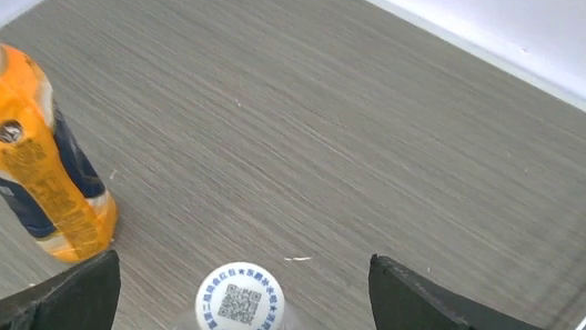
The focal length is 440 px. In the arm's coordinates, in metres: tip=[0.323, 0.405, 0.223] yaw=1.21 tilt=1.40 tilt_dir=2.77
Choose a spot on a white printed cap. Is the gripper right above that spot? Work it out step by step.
White printed cap: at (241, 299)
Spot straight below the gripper: (242, 266)
Error right in the image ≈ 0.000 m
Error up in the image ≈ -0.014 m
Image right, in the arm's axes = (cos(yaw), sin(yaw)) = (cos(1.21), sin(1.21)) = (0.353, 0.936)
Image up, in the arm's axes = (-sin(yaw), cos(yaw)) = (-0.936, 0.353)
Move = error right × image right + error up × image up = 0.000 × (0.353, 0.936) + (-0.014) × (-0.936, 0.353) = (0.013, -0.005) m
Target = tip + move = (0.323, 0.405) + (0.013, -0.005) = (0.336, 0.400) m
Distance to move = √(0.013² + (-0.005)²) = 0.014 m
Lined up (within 0.02 m)? 0.014 < 0.02, so yes
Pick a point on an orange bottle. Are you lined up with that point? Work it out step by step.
Orange bottle: at (38, 175)
Spot straight below the gripper: (242, 266)
Error right in the image ≈ -0.120 m
Error up in the image ≈ 0.087 m
Image right, in the arm's axes = (cos(yaw), sin(yaw)) = (cos(1.21), sin(1.21)) = (0.353, 0.936)
Image up, in the arm's axes = (-sin(yaw), cos(yaw)) = (-0.936, 0.353)
Move = error right × image right + error up × image up = -0.120 × (0.353, 0.936) + 0.087 × (-0.936, 0.353) = (-0.124, -0.082) m
Target = tip + move = (0.323, 0.405) + (-0.124, -0.082) = (0.199, 0.323) m
Distance to move = √((-0.124)² + (-0.082)²) = 0.149 m
Lined up (within 0.02 m)? 0.149 ≥ 0.02, so no
